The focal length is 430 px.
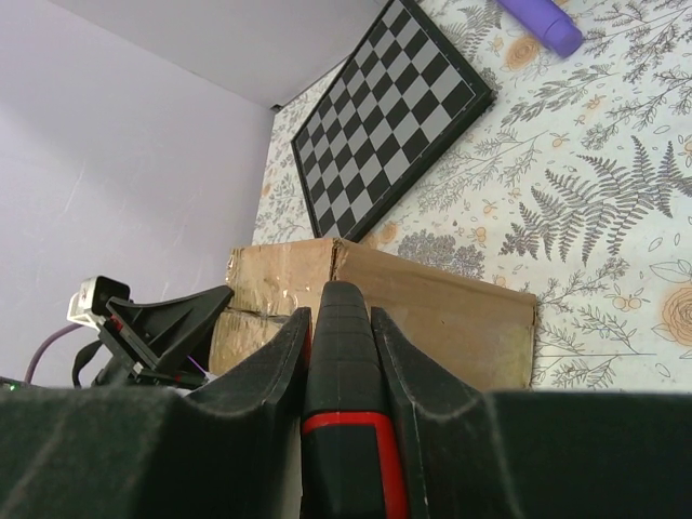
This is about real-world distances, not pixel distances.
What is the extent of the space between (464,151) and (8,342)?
720mm

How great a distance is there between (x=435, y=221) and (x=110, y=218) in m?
0.59

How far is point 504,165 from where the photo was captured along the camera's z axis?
43.3 cm

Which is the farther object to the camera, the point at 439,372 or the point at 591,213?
the point at 591,213

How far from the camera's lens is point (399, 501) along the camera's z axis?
67 millimetres

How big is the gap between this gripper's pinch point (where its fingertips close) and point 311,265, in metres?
0.11

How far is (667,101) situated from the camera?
12.87 inches

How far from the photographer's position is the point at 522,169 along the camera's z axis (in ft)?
1.36

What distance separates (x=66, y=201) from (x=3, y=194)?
0.276ft

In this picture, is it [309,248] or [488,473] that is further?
[309,248]

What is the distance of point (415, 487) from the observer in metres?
0.06

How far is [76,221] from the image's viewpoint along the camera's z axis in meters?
0.72

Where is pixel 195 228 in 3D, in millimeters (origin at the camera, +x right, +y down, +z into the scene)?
(-305, -72, 854)

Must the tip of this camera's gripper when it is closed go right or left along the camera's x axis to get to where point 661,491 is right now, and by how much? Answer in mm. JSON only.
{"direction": "right", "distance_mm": 23}

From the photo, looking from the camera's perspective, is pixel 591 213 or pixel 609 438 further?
pixel 591 213

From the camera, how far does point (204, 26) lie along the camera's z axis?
0.76 meters

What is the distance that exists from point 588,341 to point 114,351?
0.39 meters

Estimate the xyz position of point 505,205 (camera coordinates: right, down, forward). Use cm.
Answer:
(15.8, -5.8, 42.0)

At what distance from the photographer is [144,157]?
811 millimetres

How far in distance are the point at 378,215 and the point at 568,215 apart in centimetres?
24.3

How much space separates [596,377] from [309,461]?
32.0 centimetres

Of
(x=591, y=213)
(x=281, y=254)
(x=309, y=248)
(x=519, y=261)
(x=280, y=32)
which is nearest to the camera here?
(x=309, y=248)

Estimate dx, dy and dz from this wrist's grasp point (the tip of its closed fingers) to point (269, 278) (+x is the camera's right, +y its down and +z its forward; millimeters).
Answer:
(-54, -9, 157)

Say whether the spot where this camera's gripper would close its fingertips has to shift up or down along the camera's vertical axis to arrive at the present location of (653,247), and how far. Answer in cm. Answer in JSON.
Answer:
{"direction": "up", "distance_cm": 3.2}

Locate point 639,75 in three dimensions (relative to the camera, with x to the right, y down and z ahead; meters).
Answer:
(0.243, -0.157, 0.348)

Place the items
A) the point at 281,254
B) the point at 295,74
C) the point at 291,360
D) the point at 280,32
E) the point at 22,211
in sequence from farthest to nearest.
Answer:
the point at 295,74
the point at 280,32
the point at 22,211
the point at 281,254
the point at 291,360

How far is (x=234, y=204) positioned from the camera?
0.92 metres
